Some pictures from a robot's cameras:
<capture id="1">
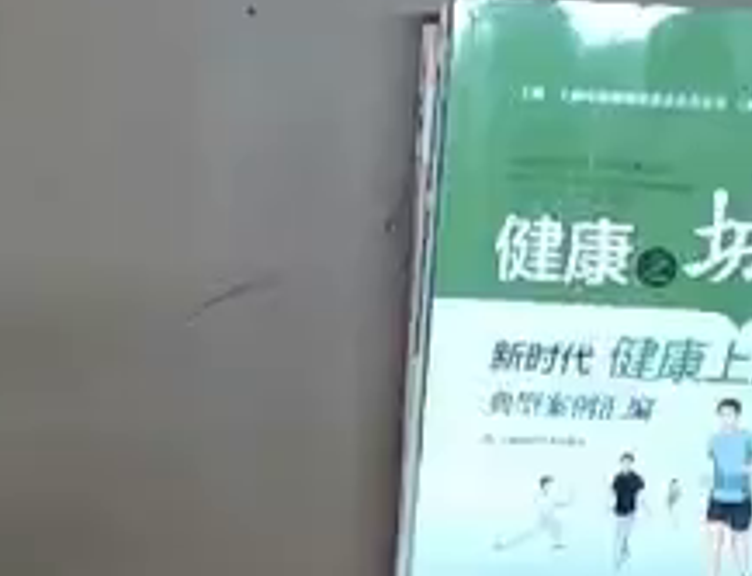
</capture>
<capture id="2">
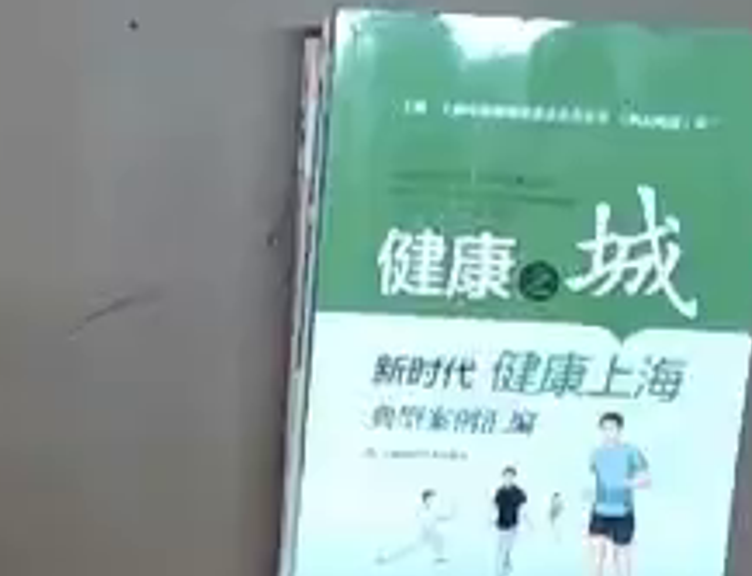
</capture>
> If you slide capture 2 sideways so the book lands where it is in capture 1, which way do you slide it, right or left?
right
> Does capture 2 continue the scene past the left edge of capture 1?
no
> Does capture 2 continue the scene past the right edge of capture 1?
yes
